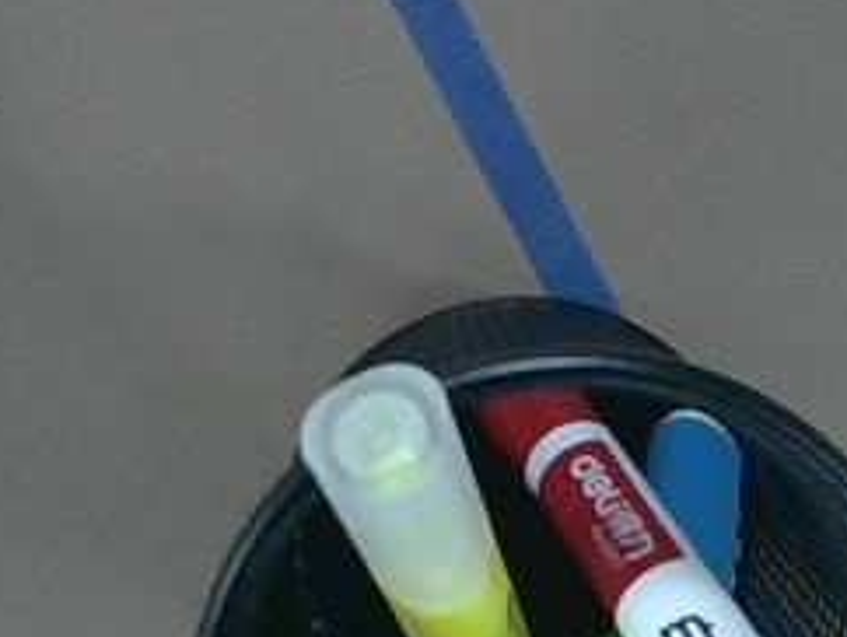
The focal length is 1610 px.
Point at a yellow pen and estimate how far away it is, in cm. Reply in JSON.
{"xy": [386, 453], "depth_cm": 16.5}
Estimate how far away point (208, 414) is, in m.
0.278
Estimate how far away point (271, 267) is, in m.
0.275
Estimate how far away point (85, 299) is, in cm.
27.5
